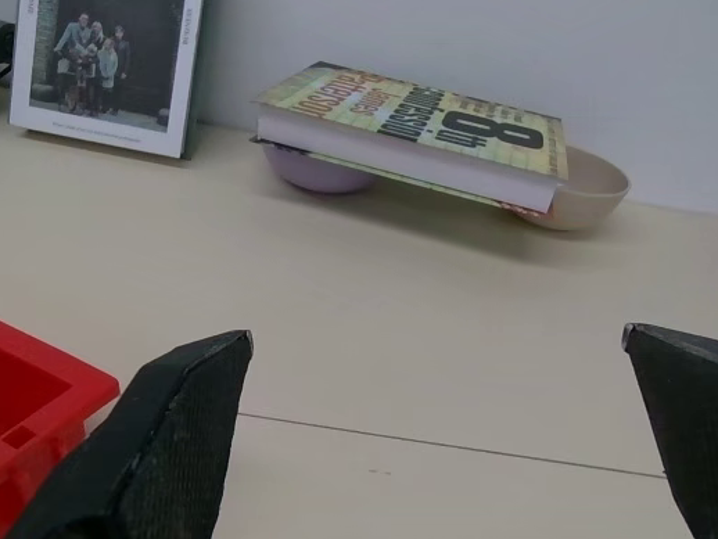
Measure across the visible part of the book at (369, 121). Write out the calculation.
Actual size ≈ 26.5 cm
Edges: (260, 95), (566, 170)
Size in pixels = sqrt((566 - 260)^2 + (170 - 95)^2) = 315 px
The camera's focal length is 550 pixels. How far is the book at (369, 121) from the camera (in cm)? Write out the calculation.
Depth = focal length * actual size / size in pixels = 550 * 26.5 / 315 = 46.3 cm
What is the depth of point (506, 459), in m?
0.292
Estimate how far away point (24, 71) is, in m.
0.504
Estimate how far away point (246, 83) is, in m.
0.598
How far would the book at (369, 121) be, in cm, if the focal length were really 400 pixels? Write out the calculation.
Depth = focal length * actual size / size in pixels = 400 * 26.5 / 315 = 33.7 cm
